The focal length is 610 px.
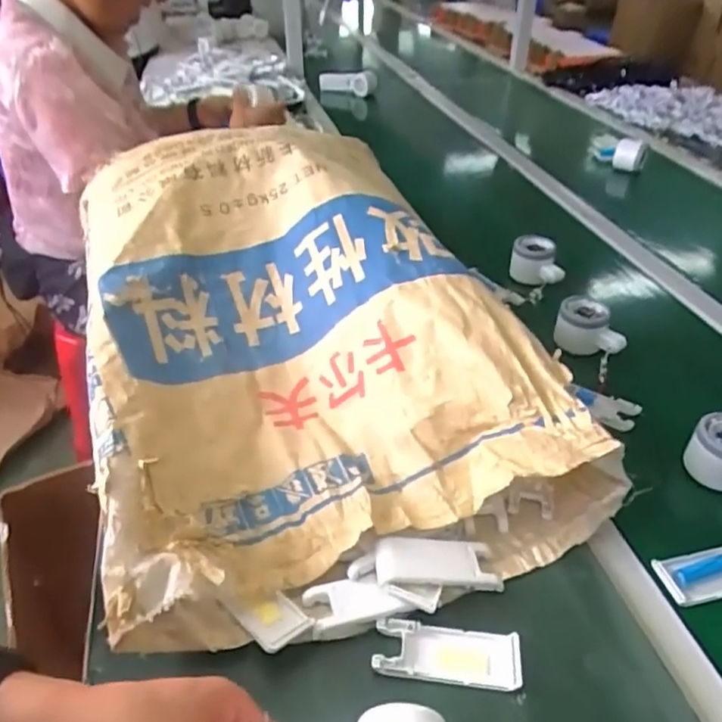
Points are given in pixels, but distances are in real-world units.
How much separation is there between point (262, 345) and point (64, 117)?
68.0 cm

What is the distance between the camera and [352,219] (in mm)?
674

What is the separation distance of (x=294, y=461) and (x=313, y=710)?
0.208 meters

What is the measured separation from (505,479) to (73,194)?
93.7 centimetres

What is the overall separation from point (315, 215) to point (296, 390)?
0.204 metres

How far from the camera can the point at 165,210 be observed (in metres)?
0.716

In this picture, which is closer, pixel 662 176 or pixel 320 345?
pixel 320 345

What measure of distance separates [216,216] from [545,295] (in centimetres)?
46.3

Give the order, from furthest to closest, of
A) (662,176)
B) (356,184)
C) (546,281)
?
(662,176), (546,281), (356,184)

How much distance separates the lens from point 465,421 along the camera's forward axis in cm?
53.2

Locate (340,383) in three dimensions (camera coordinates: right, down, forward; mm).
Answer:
(-21, 22, 600)

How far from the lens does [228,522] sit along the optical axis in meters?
0.508

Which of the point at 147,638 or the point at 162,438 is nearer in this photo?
the point at 147,638

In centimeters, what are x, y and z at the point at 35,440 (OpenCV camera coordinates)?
(-97.6, 23.7, 181.6)

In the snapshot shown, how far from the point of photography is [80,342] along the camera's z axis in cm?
134.6

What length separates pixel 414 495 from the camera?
526 mm

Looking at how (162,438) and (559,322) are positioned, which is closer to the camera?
(162,438)

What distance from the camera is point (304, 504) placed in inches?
20.73

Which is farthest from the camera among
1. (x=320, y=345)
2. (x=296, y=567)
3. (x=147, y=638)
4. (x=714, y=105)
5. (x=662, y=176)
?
(x=714, y=105)

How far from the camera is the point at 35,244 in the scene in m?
1.223

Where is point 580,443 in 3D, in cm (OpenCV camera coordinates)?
(16.8, 6.3, 46.4)

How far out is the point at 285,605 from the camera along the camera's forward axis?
18.50 inches

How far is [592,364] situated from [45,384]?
74.93 inches
